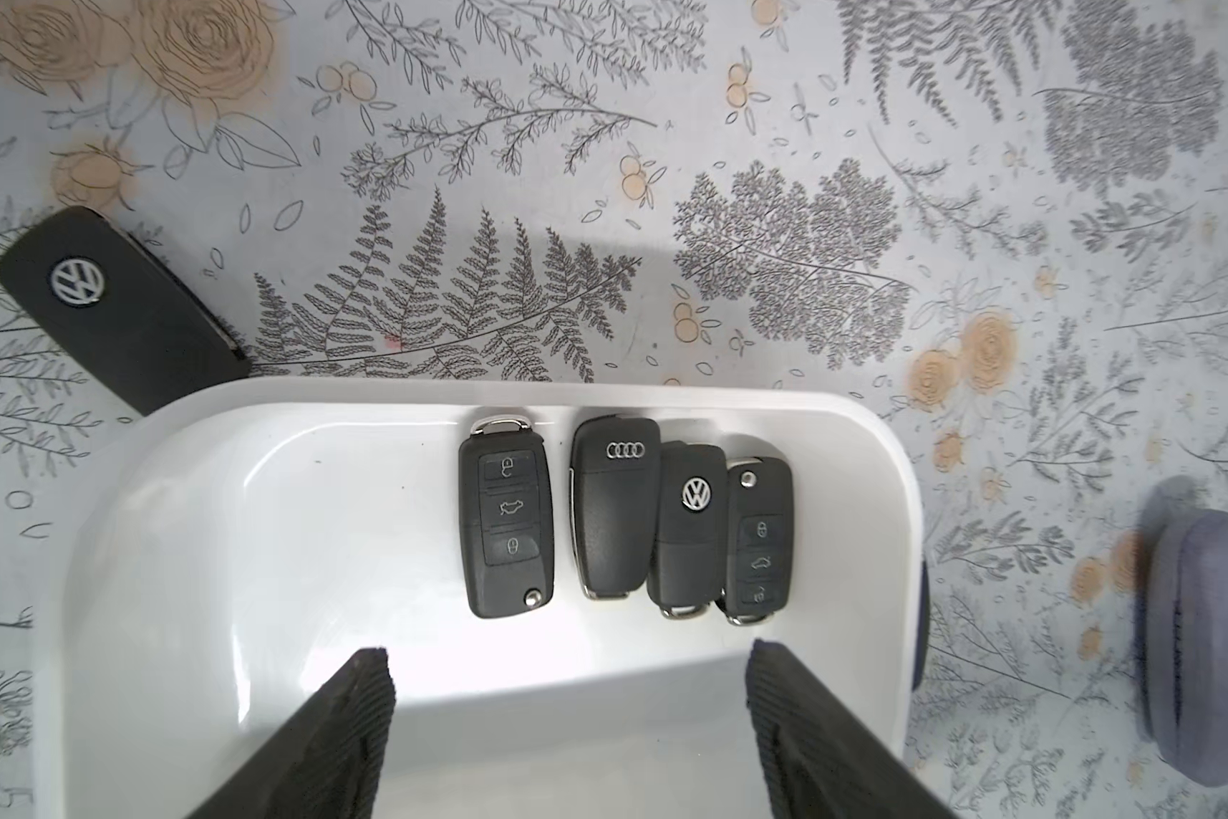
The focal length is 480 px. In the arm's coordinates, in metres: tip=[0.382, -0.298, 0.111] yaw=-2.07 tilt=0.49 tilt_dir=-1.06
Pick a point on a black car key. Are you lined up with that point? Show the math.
Black car key: at (503, 468)
Spot straight below the gripper: (499, 530)
Gap right in the picture ≈ 0.001 m
Gap up in the picture ≈ 0.021 m
Picture right, in the arm's axes = (cos(yaw), sin(yaw)) = (cos(-2.07), sin(-2.07)) = (-0.479, -0.878)
Picture up, in the arm's axes = (-sin(yaw), cos(yaw)) = (0.878, -0.479)
Move = gap right × picture right + gap up × picture up = 0.001 × (-0.479, -0.878) + 0.021 × (0.878, -0.479) = (0.018, -0.011) m
New position = tip + move = (0.382, -0.298) + (0.018, -0.011) = (0.400, -0.309) m
Distance to move = √(0.018² + (-0.011)²) = 0.021 m
Lined up (within 0.02 m)? 0.021 ≥ 0.02, so no
